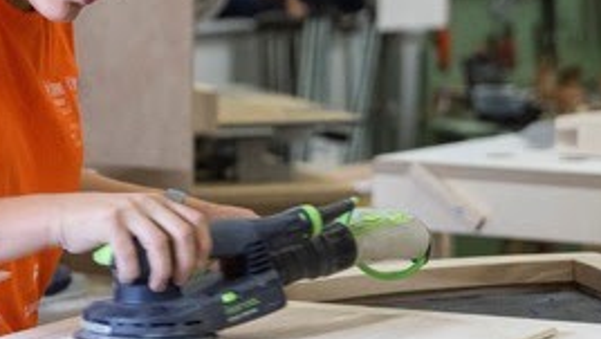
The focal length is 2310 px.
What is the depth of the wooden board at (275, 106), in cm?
388.1
